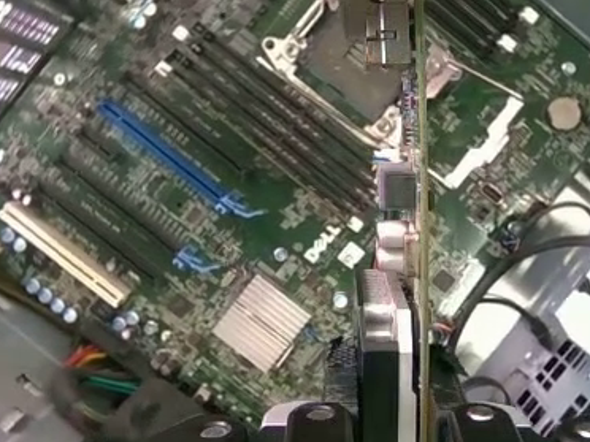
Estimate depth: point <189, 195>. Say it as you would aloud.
Thirty-eight centimetres.
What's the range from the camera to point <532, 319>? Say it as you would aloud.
Thirty-eight centimetres.
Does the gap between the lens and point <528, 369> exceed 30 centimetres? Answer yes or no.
Yes.
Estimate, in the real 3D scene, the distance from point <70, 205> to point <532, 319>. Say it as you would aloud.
Twenty-nine centimetres.
